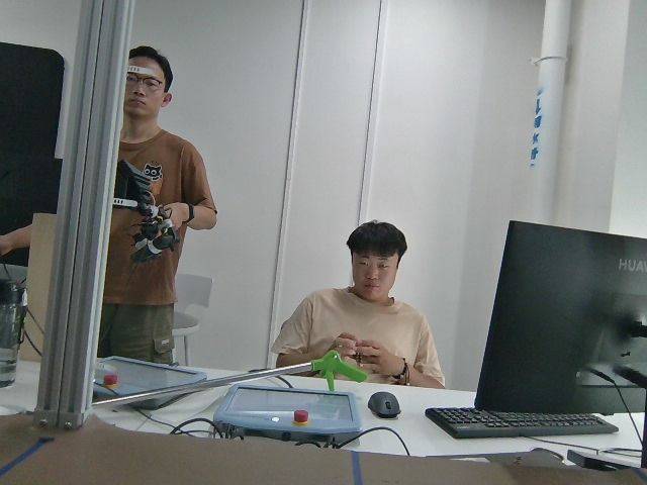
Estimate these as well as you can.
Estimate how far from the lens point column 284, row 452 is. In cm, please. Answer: 63.4 cm
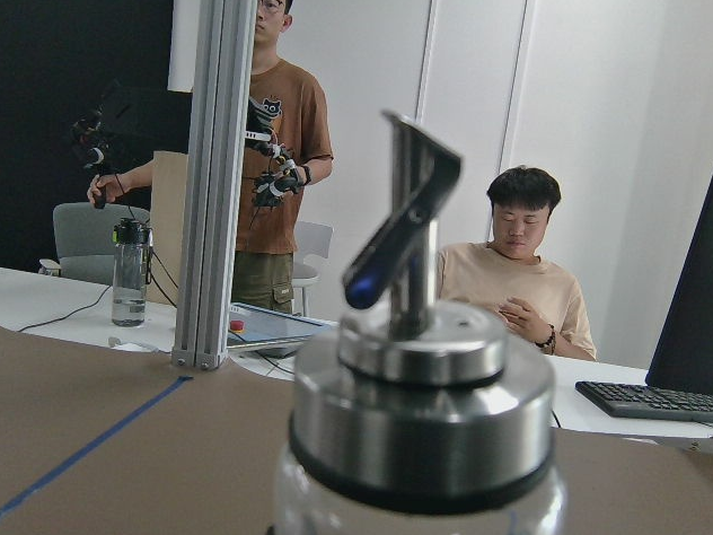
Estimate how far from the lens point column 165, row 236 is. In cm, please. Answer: 136.2 cm
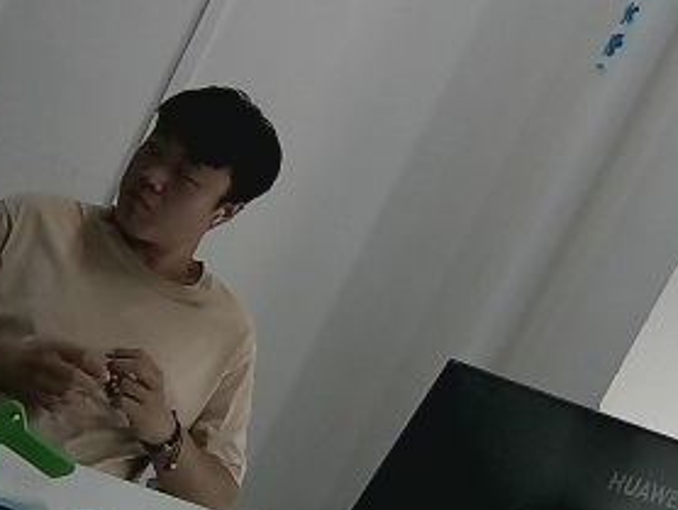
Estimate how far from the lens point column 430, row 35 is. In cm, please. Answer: 268.8 cm
